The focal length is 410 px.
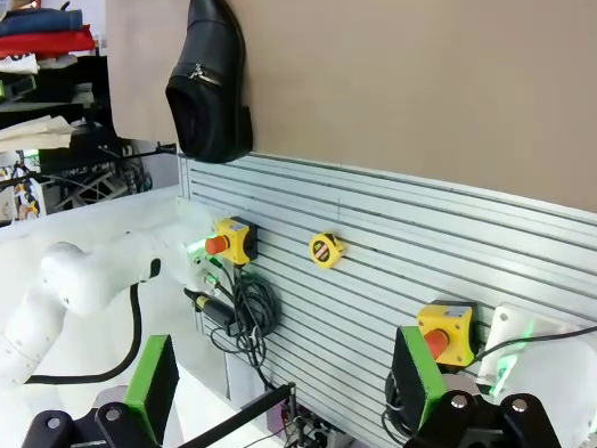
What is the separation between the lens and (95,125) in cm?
262.4

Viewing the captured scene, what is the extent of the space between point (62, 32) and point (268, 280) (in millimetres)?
1449

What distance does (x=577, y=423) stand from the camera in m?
0.367

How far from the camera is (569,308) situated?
0.449 metres

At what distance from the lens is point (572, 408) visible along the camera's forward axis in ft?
1.256

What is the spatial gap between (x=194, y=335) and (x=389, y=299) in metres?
1.864

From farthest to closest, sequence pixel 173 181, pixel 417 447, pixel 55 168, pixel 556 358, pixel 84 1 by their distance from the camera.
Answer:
pixel 84 1
pixel 173 181
pixel 55 168
pixel 556 358
pixel 417 447

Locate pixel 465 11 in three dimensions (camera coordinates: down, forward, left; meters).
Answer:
(-0.198, 0.333, -0.159)

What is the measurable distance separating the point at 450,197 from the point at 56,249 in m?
0.743

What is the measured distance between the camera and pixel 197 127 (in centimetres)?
55.4

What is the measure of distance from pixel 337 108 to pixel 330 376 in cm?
57.3

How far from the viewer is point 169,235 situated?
34.92 inches

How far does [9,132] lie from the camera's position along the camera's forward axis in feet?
4.610

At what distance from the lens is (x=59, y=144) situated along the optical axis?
1569 mm

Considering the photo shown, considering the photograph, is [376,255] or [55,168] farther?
[55,168]

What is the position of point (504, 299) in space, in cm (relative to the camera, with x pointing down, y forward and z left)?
(10.3, 51.7, -28.4)

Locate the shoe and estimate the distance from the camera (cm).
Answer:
(210, 75), 52.2 cm

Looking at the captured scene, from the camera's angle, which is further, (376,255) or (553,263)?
(376,255)
